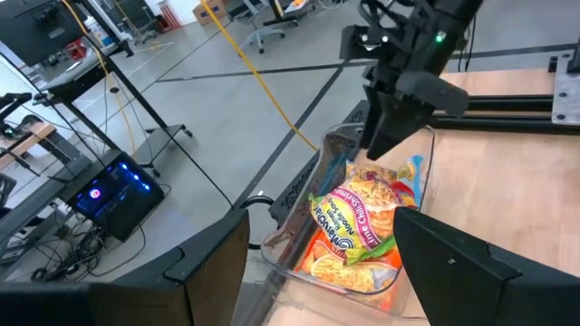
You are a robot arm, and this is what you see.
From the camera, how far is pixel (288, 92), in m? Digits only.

2.76

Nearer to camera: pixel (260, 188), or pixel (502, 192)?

pixel (502, 192)

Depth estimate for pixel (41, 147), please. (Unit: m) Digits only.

2.05

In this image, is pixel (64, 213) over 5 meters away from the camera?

No

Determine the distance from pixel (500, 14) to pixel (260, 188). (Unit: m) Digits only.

2.40

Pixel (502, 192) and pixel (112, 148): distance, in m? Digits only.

2.63

